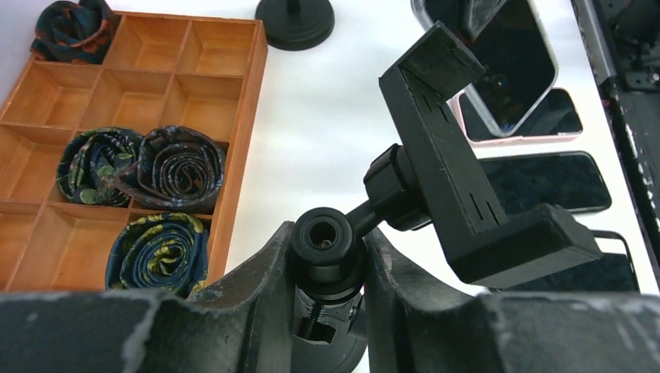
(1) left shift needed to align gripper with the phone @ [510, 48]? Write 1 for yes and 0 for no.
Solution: 0
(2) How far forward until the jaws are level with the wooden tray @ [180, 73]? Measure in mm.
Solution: 267 mm
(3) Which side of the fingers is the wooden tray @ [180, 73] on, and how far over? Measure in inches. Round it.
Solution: left 7 in
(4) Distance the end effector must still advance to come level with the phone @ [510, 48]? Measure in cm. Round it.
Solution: 17 cm
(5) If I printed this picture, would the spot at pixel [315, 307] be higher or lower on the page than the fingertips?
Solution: lower
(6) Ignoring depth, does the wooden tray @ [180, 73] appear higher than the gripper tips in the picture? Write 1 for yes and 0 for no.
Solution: 1
